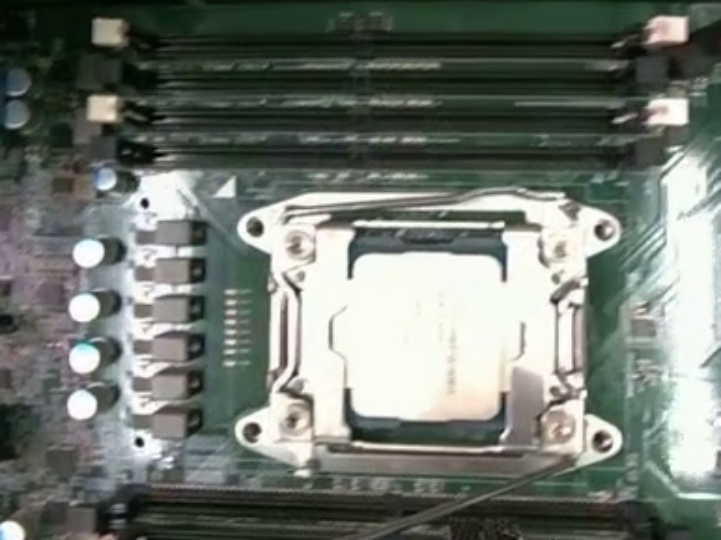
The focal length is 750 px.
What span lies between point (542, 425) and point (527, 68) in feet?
0.310

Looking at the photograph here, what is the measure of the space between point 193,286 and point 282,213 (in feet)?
0.107

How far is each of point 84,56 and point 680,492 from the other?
0.658ft

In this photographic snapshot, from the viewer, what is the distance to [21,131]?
0.209m

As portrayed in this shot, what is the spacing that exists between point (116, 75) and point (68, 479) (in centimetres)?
11.2

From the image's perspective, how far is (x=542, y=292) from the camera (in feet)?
0.635

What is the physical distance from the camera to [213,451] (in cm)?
20.9

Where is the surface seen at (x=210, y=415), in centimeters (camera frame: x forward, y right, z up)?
(20.9, -4.1, -4.0)

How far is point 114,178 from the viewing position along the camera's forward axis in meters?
0.202

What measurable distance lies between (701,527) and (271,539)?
114mm

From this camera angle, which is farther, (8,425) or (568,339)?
(8,425)

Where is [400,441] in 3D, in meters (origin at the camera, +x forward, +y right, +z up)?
(0.200, 0.011, -0.045)

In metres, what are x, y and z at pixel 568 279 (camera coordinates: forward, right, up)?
(0.193, 0.054, -0.002)

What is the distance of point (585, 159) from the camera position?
0.641ft

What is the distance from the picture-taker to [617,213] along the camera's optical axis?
19.7cm

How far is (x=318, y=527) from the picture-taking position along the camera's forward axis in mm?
204

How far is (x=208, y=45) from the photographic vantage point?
204 mm

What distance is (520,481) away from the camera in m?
0.199

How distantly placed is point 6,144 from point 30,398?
0.237 ft
